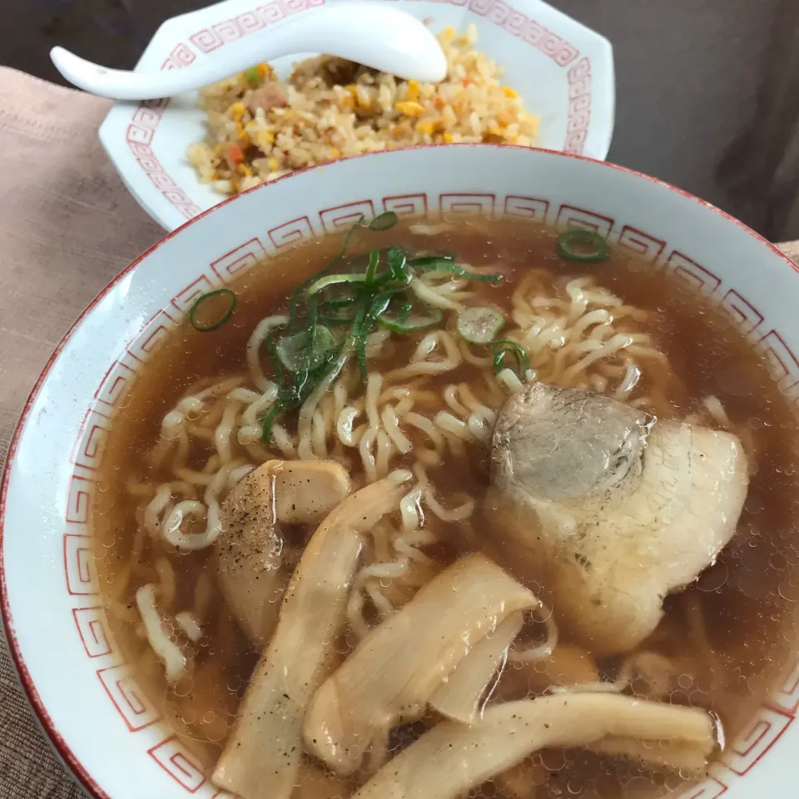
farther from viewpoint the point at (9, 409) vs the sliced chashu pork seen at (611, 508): point at (9, 409)
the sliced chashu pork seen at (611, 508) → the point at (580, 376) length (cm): 4.6
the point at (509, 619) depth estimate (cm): 25.3
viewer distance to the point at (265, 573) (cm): 26.1
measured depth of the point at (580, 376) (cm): 29.3
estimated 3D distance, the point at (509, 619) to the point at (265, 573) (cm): 6.1
